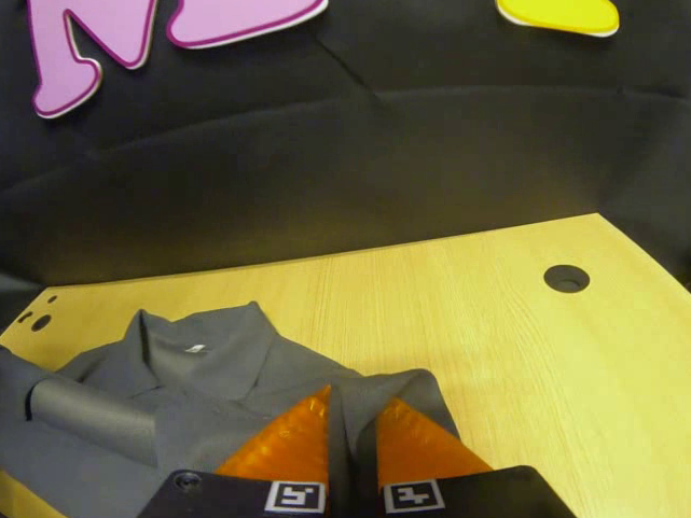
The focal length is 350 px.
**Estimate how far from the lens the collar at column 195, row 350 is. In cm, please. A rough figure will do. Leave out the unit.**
35

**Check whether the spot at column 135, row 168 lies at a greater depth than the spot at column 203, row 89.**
Yep.

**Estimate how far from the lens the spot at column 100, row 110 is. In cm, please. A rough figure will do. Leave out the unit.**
28

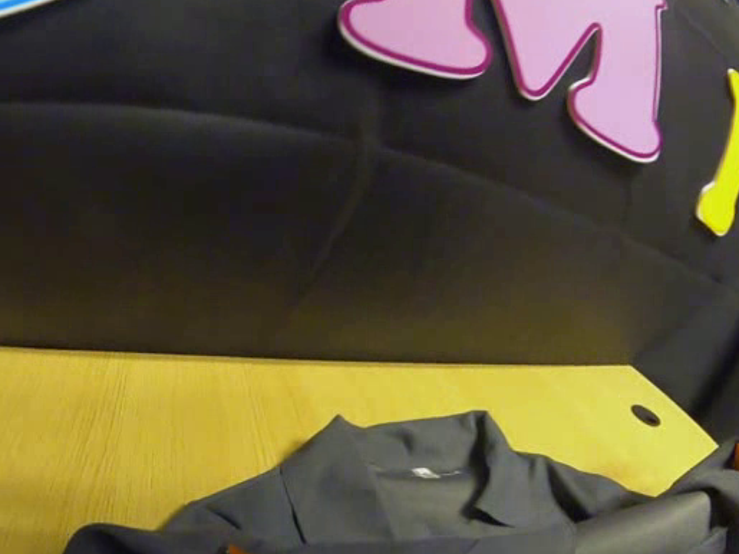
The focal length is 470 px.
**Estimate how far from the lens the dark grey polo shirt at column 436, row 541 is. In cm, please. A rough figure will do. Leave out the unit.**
26

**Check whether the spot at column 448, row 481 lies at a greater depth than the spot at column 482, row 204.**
Nope.

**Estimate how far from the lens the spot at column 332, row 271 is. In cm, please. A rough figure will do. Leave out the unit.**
39

